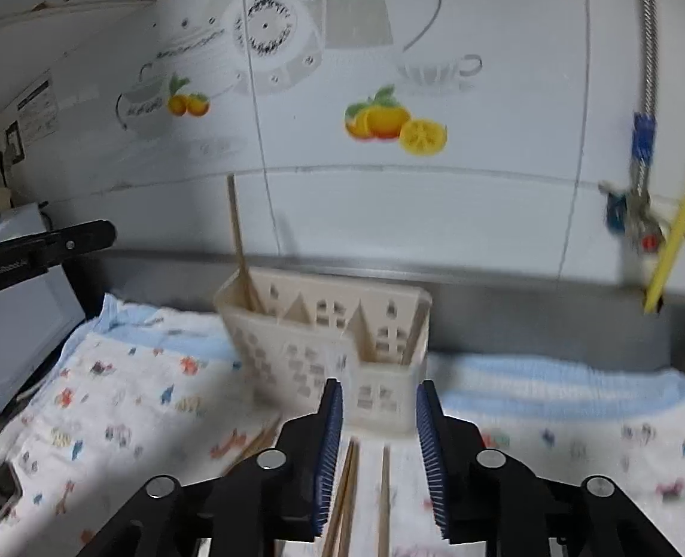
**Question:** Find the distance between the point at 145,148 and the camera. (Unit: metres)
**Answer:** 0.431

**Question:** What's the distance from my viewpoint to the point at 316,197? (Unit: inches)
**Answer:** 15.8

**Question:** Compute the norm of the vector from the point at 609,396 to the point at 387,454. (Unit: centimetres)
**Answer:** 27.0

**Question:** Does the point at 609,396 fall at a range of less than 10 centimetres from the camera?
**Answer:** No

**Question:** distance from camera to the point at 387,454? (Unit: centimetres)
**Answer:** 32.8

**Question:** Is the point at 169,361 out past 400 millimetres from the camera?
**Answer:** Yes

